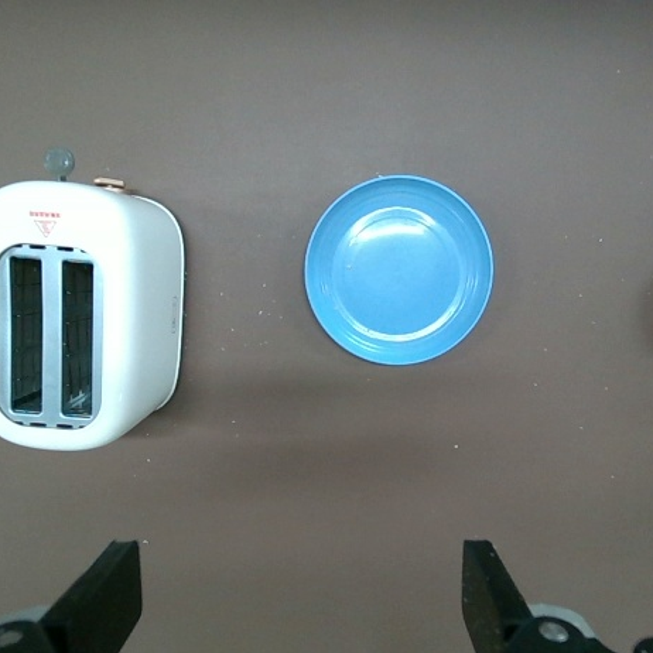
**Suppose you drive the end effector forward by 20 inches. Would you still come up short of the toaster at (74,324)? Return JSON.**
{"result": false}

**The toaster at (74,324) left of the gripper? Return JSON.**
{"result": true}

